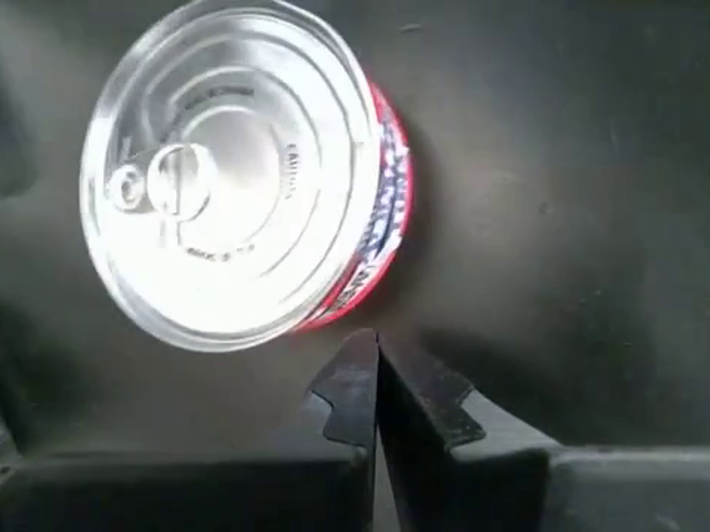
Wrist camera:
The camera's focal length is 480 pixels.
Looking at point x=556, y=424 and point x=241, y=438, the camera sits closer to point x=556, y=424.
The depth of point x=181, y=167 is 13.1cm.
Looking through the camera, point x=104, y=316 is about 17.2cm away.
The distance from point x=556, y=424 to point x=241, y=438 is 9.2cm.
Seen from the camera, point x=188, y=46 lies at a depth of 13.0cm.
